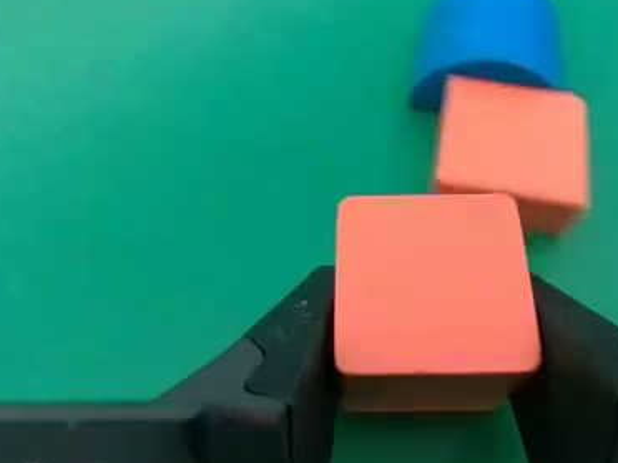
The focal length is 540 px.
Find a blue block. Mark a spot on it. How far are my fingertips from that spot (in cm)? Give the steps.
Where the fingertips would meet: pixel (415, 298), depth ~ 11.0 cm
Blue block: pixel (490, 32), depth ~ 12.9 cm
Ahead = object depth - fingertip depth = 12.9 - 11.0 = 1.9 cm
Right of the fingertips ~ 2.0 cm
Down from the fingertips ~ -6.0 cm
Distance = sqrt(ahead**2 + right**2 + down**2) = sqrt(1.9**2 + 2.0**2 + (-6.0)**2) = 6.6 cm
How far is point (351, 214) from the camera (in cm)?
9.2
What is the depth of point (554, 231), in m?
0.122
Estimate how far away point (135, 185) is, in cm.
12.7
